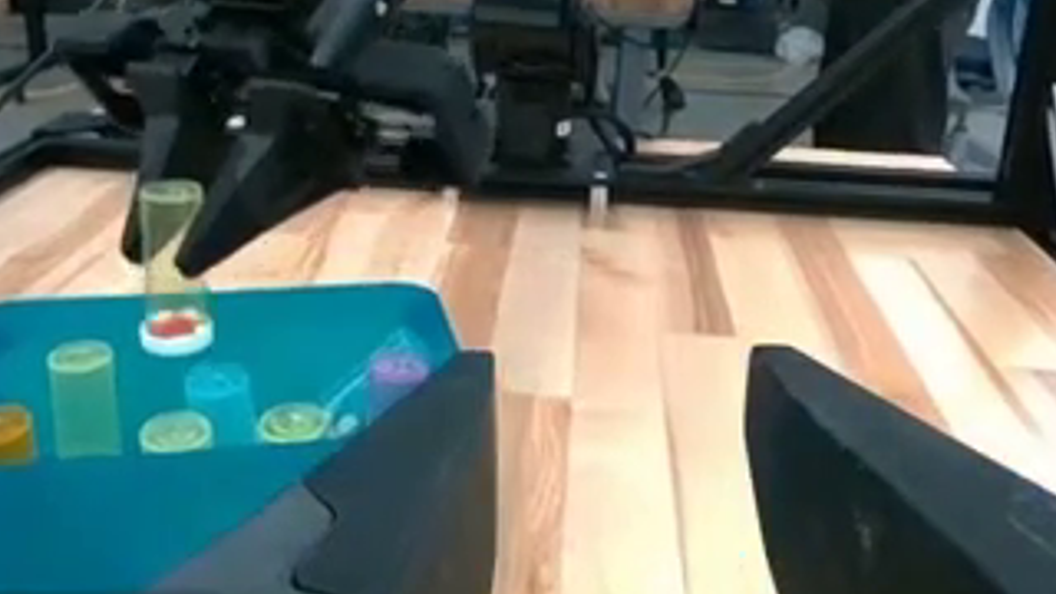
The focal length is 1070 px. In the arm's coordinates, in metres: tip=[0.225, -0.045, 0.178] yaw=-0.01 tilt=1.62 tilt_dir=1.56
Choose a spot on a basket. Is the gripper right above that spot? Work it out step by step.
Basket: at (37, 483)
Going straight down, the gripper lands: below the picture
Offset right in the picture ≈ -0.154 m
Offset up in the picture ≈ 0.191 m
Picture right, in the arm's axes = (cos(yaw), sin(yaw)) = (cos(-0.01), sin(-0.01)) = (1.000, -0.010)
Picture up, in the arm's axes = (-sin(yaw), cos(yaw)) = (0.010, 1.000)
Move = offset right × picture right + offset up × picture up = -0.154 × (1.000, -0.010) + 0.191 × (0.010, 1.000) = (-0.152, 0.193) m
Target = tip + move = (0.225, -0.045) + (-0.152, 0.193) = (0.073, 0.148) m
Length of the move = √((-0.152)² + 0.193²) = 0.246 m
Lined up (within 0.02 m)? 0.246 ≥ 0.02, so no
